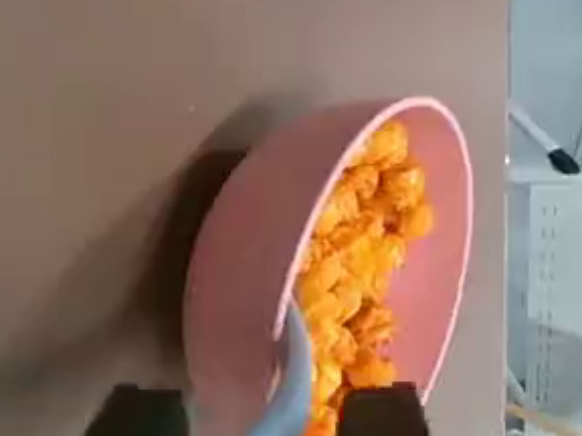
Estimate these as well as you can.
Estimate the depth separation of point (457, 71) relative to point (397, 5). 8.6 centimetres
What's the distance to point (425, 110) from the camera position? 25.0 centimetres
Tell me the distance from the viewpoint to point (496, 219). 56.5 centimetres
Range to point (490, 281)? 58.6 centimetres
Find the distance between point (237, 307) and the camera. 21.1 centimetres
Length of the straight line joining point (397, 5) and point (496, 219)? 26.1 centimetres
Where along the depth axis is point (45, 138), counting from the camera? 19.2 centimetres
